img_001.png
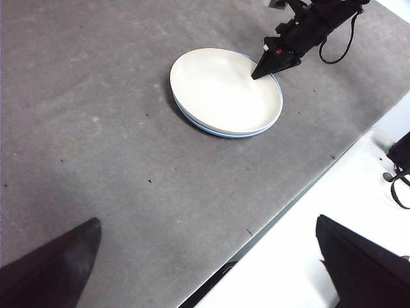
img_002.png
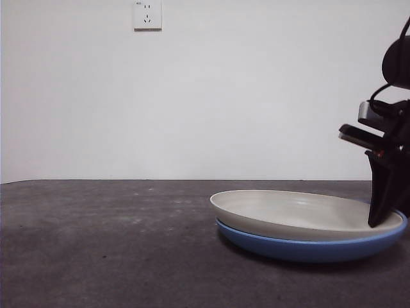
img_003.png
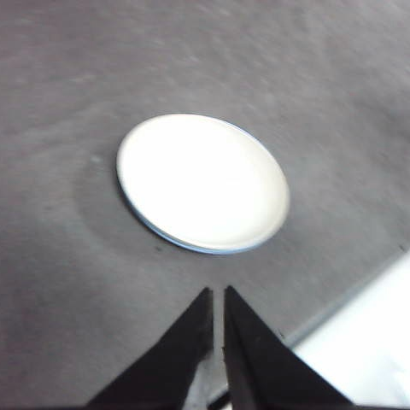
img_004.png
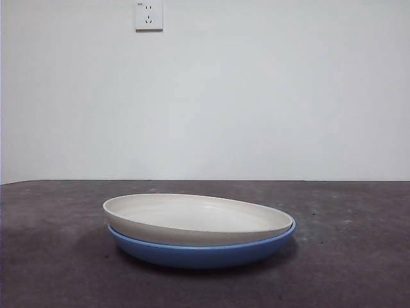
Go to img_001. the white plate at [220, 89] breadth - 0.202 m
